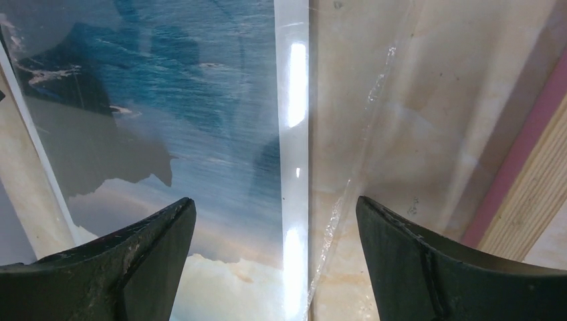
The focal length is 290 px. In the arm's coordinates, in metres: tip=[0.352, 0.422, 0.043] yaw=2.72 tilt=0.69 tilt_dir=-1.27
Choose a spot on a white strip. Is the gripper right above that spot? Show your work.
White strip: at (298, 70)
Going straight down, the gripper lands at: (290, 189)
Offset right in the picture ≈ 0.005 m
Offset up in the picture ≈ 0.064 m
Picture right, in the arm's axes = (cos(yaw), sin(yaw)) = (cos(2.72), sin(2.72)) = (-0.912, 0.409)
Picture up, in the arm's axes = (-sin(yaw), cos(yaw)) = (-0.409, -0.912)
Move = offset right × picture right + offset up × picture up = 0.005 × (-0.912, 0.409) + 0.064 × (-0.409, -0.912) = (-0.031, -0.056) m
Target = tip + move = (0.352, 0.422) + (-0.031, -0.056) = (0.321, 0.366) m
Distance to move = √((-0.031)² + (-0.056)²) = 0.064 m
Lined up (within 0.02 m)? 0.064 ≥ 0.02, so no
